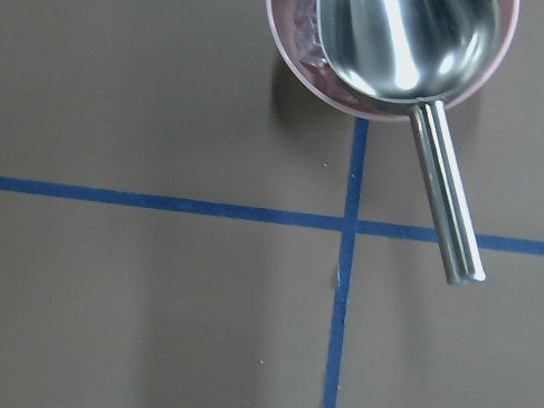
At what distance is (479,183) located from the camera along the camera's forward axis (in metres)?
0.362

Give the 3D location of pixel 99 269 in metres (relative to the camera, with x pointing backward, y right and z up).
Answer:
(-0.387, -0.125, -0.048)

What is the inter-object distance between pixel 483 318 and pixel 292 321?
0.136 metres

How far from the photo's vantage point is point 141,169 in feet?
1.266

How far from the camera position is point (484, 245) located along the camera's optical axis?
36.1cm

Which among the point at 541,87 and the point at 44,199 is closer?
the point at 541,87

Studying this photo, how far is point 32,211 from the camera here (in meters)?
0.393

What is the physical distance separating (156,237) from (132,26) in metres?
0.158

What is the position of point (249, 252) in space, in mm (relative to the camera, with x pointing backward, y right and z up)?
(-376, -16, -35)

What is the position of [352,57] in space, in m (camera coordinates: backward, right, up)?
(-0.286, 0.045, 0.082)

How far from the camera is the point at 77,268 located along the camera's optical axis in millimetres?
388

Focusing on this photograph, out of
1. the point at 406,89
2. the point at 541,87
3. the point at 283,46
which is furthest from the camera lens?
the point at 541,87

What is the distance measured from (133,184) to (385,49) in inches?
8.14

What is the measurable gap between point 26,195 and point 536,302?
1.242 ft

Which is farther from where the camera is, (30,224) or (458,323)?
(30,224)

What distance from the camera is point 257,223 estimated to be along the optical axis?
376 millimetres

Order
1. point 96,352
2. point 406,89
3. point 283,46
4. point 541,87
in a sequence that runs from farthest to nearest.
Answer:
point 96,352 > point 541,87 > point 283,46 > point 406,89

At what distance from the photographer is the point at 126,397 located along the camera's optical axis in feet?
1.253

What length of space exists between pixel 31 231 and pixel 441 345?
1.015ft

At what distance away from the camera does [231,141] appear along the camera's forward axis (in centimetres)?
38.0

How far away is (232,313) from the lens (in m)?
0.376

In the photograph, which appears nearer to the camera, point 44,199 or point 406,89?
point 406,89
